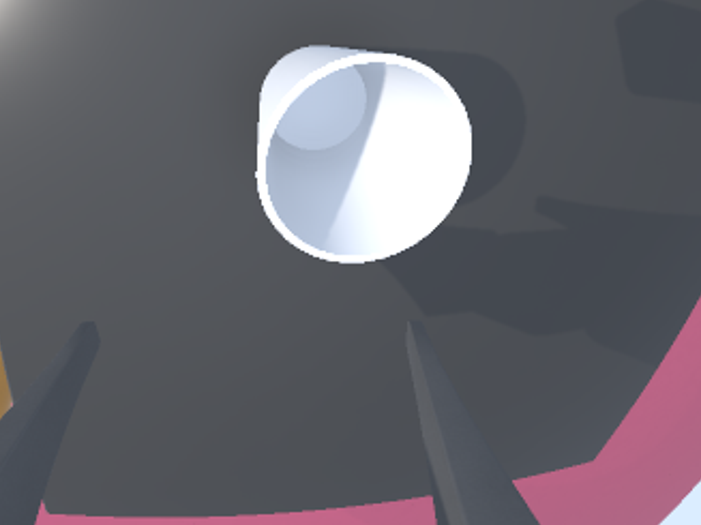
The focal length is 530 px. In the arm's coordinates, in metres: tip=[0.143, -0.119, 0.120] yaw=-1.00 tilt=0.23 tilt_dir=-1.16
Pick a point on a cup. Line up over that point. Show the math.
Cup: pixel (359, 151)
Where the gripper would land: (215, 150)
Gap right in the image ≈ 0.070 m
Gap up in the image ≈ 0.000 m
Image right, in the arm's axes = (cos(yaw), sin(yaw)) = (cos(-1.00), sin(-1.00)) = (0.540, -0.841)
Image up, in the arm's axes = (-sin(yaw), cos(yaw)) = (0.841, 0.540)
Move = gap right × image right + gap up × image up = 0.070 × (0.540, -0.841) + 0.000 × (0.841, 0.540) = (0.038, -0.059) m
Target = tip + move = (0.143, -0.119) + (0.038, -0.059) = (0.181, -0.178) m
Distance to move = √(0.038² + (-0.059)²) = 0.070 m
Lined up before the move (within 0.02 m)? 0.070 ≥ 0.02, so no
